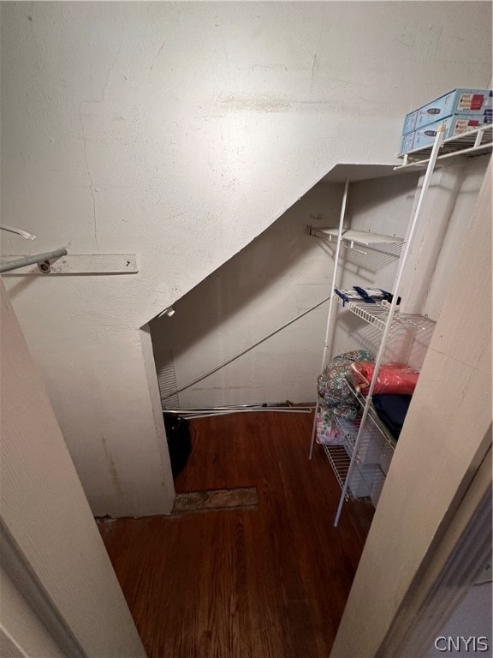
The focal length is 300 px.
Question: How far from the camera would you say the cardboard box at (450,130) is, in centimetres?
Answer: Maybe 90.5 cm.

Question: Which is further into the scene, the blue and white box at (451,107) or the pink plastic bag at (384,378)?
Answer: The pink plastic bag, it's more distant.

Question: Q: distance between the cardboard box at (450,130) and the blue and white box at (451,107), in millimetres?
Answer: Around 61 mm.

